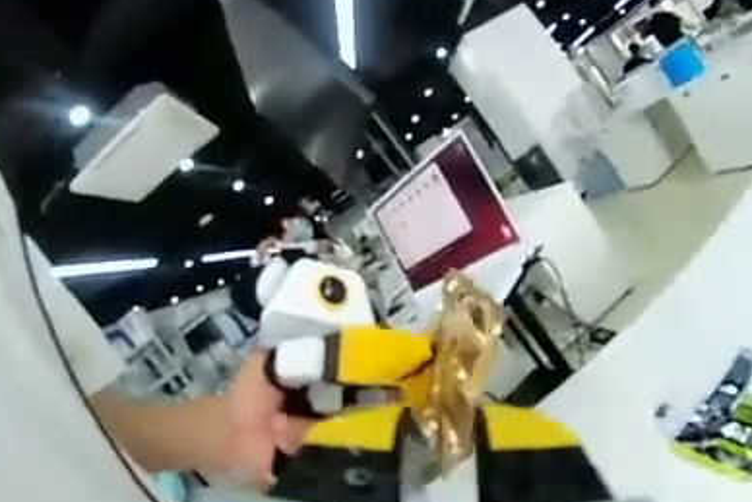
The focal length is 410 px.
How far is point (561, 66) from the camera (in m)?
4.739
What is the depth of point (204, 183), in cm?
413.7
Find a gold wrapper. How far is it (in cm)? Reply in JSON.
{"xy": [470, 324], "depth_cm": 14.5}
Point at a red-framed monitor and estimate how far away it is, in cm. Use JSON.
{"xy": [442, 218], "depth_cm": 83.0}
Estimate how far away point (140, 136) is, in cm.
211.2
